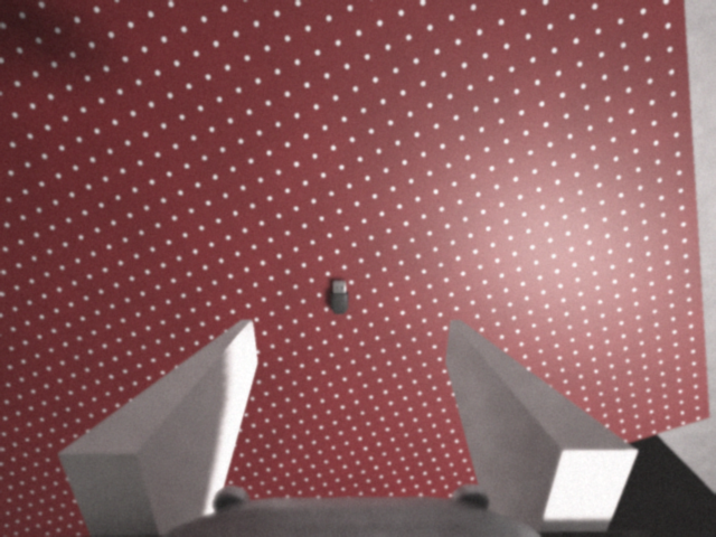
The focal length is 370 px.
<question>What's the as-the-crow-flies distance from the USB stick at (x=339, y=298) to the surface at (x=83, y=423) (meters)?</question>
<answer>Approx. 0.342 m.</answer>
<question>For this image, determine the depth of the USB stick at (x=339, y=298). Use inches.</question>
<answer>Approx. 14.6 in.</answer>
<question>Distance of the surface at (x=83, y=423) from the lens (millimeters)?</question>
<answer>Approx. 432 mm.</answer>
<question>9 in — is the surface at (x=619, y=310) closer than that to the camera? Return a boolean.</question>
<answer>False</answer>
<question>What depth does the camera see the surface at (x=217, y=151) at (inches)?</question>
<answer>Approx. 12.8 in.</answer>
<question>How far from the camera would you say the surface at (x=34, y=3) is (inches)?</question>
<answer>Approx. 11.1 in.</answer>
